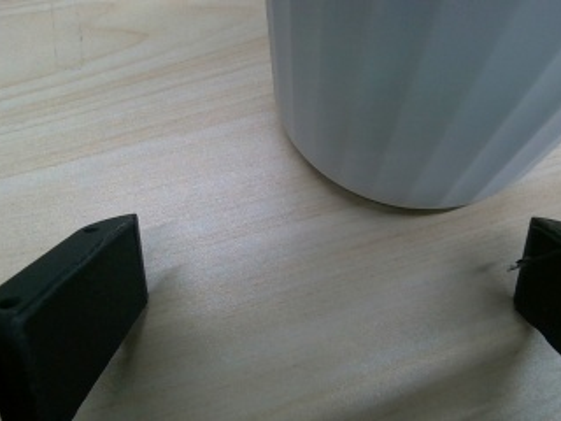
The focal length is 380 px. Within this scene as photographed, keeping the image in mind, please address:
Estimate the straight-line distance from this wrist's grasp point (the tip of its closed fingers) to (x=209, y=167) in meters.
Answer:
0.041

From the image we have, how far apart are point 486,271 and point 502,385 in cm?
2.7

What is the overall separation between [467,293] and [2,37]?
17.8 cm

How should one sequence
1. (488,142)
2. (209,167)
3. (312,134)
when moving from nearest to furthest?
(488,142) < (312,134) < (209,167)

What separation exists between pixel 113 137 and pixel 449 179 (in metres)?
0.098

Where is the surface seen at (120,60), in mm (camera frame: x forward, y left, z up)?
(135, 56, 53)

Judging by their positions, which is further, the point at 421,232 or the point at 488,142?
the point at 421,232

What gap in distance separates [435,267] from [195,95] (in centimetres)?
9.1

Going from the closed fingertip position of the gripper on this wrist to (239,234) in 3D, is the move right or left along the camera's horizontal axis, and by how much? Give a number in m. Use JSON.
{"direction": "left", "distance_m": 0.025}

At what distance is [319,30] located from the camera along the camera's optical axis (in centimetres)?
6.2

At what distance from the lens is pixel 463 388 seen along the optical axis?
8.4 centimetres

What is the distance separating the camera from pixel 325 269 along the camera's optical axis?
9.8 cm

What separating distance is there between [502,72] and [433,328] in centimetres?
6.1

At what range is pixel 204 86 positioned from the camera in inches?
5.04

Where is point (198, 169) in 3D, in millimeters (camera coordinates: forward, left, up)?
(113, 24, 12)

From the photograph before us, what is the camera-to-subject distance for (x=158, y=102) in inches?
4.95

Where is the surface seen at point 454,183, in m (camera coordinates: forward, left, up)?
(0.083, -0.039, 0.006)

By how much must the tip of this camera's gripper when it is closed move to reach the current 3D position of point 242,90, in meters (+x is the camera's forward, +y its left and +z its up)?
(0.014, 0.027, 0.047)

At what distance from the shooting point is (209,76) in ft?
0.427

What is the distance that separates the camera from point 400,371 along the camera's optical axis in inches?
3.39

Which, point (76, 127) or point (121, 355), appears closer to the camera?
point (121, 355)

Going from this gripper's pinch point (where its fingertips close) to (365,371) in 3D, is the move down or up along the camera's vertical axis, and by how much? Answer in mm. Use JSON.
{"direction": "down", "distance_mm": 29}

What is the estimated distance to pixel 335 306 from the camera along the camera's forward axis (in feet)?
0.307

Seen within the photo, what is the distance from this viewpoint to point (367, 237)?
10.1 centimetres

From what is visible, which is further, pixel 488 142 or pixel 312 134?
pixel 312 134

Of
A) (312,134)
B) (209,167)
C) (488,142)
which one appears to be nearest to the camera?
(488,142)
